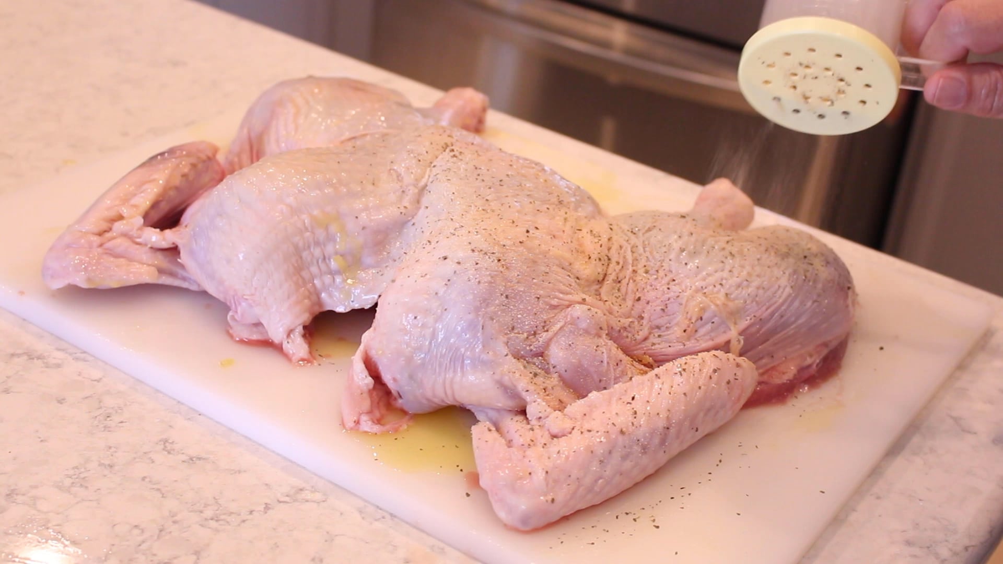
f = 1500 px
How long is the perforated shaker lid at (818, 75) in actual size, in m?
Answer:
approximately 0.074 meters
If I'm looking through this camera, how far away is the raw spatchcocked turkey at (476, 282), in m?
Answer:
approximately 0.710 meters
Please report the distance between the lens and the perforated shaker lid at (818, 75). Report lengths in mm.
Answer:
approximately 698 millimeters
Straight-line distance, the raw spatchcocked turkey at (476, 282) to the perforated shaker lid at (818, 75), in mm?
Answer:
approximately 187 millimeters
